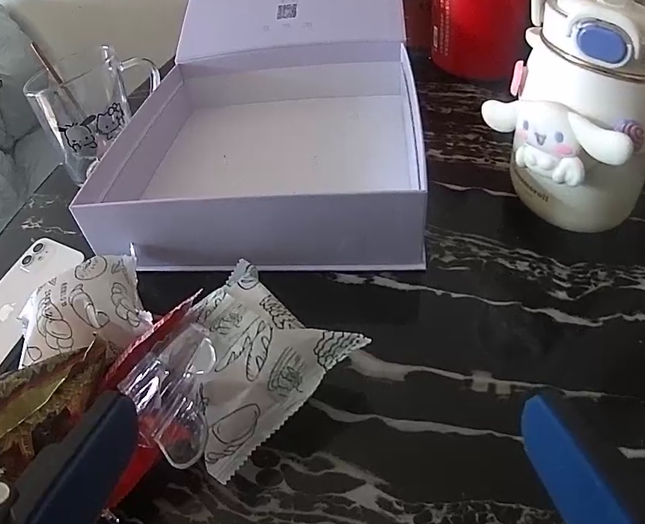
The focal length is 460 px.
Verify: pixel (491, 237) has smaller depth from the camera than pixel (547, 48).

No

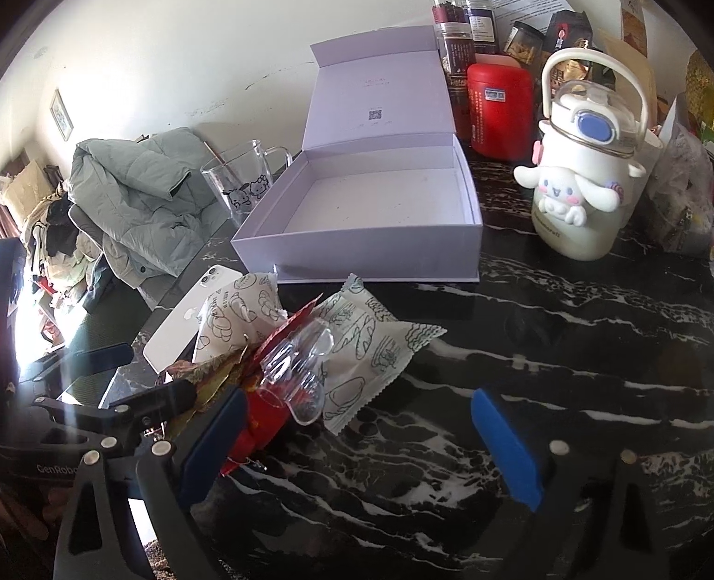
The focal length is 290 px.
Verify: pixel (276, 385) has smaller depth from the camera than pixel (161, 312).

Yes

